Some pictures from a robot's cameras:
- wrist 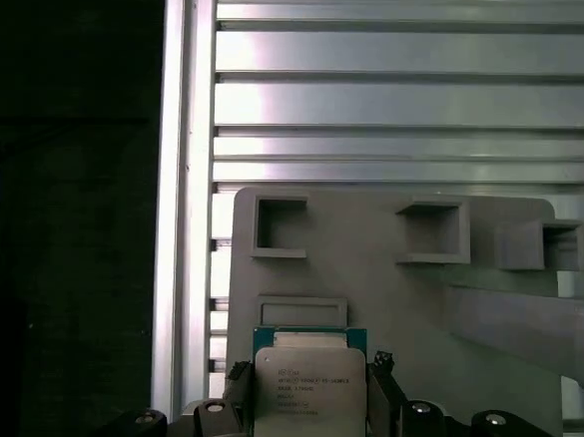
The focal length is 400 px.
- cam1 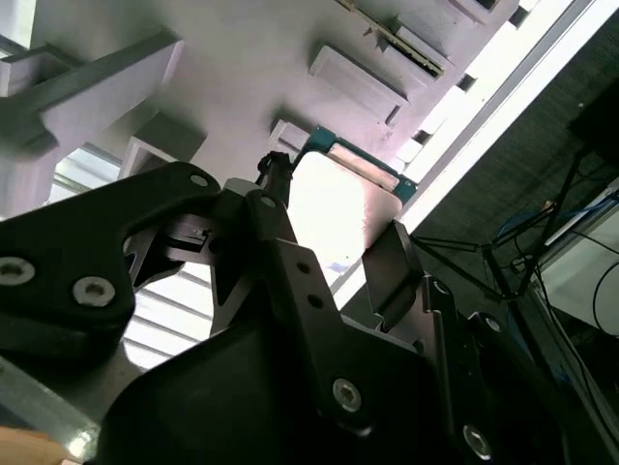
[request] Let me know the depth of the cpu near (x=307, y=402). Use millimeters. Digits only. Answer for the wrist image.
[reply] 148
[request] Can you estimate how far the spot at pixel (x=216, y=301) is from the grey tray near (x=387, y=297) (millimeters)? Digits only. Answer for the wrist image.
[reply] 114
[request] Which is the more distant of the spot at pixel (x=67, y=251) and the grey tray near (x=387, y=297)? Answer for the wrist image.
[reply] spot at pixel (x=67, y=251)
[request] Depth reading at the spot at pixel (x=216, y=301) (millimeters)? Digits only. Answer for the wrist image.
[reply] 266
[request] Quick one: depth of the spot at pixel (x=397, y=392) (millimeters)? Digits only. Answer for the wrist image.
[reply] 128
